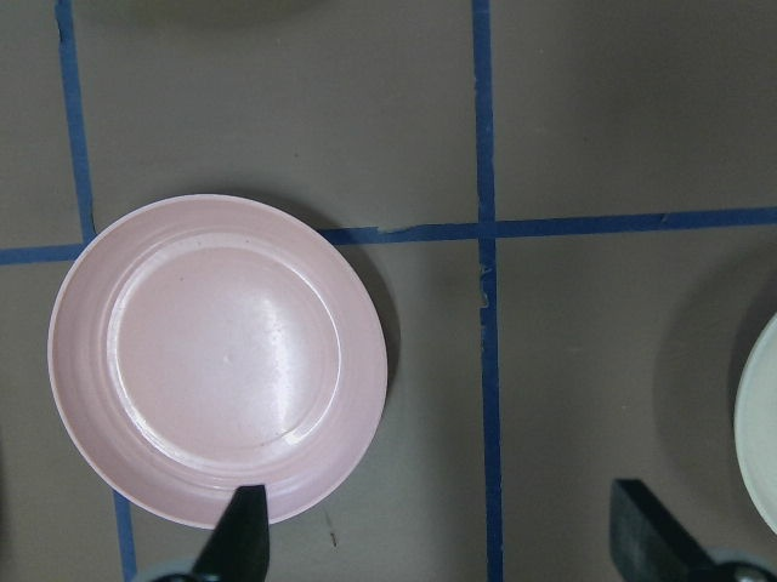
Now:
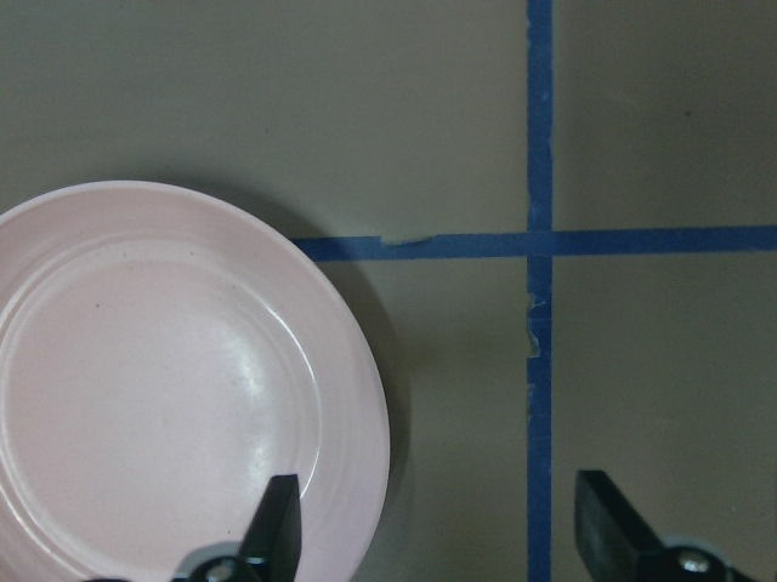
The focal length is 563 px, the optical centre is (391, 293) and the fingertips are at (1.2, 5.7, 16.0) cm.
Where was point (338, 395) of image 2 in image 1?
[352, 337]
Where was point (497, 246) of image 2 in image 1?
[457, 232]
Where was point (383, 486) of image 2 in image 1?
[384, 398]
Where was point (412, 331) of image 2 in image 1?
[401, 292]
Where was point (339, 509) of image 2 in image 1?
[354, 416]
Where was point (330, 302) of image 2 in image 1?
[345, 273]
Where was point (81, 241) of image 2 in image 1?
[169, 235]
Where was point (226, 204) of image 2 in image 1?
[271, 207]
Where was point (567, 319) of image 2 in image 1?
[508, 282]
